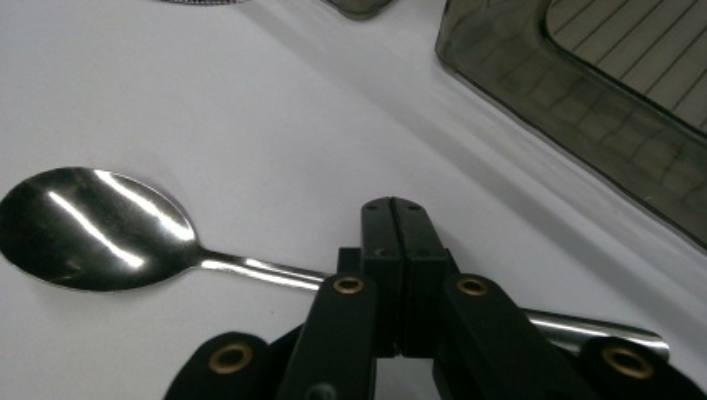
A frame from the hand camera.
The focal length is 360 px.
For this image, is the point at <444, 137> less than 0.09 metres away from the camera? No.
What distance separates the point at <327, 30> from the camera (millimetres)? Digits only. 151
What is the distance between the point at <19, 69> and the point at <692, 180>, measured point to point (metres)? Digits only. 0.239
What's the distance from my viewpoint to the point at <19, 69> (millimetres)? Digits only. 147
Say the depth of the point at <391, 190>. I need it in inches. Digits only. 4.6
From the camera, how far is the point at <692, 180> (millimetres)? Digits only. 98
